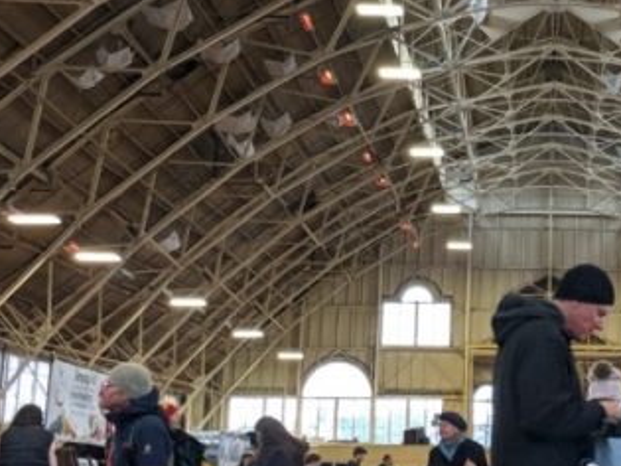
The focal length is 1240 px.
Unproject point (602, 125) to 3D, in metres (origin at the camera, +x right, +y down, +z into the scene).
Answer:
(6.48, -2.42, 27.02)

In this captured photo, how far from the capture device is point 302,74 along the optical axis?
21827 mm

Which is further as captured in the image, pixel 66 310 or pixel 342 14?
pixel 66 310

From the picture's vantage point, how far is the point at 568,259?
113 ft

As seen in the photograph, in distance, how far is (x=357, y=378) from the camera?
3586cm

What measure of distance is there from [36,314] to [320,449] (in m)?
7.61

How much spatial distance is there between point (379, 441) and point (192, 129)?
52.4ft

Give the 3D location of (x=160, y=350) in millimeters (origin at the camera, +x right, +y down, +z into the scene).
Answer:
(-3713, 3040, 33375)

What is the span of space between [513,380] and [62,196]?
834 inches

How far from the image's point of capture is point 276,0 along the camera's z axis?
19.0 metres

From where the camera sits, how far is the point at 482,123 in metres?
29.9

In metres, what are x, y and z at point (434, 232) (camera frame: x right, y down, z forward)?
(3.66, -0.03, 36.31)

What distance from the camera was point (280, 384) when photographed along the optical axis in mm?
36467

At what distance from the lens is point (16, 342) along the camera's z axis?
1135 inches

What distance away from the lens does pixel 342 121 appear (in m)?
25.2

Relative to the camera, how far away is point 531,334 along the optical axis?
3577mm

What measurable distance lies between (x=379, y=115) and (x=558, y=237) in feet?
36.6

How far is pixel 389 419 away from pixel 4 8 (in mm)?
20265

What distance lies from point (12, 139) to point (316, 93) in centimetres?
581

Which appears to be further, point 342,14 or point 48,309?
point 48,309
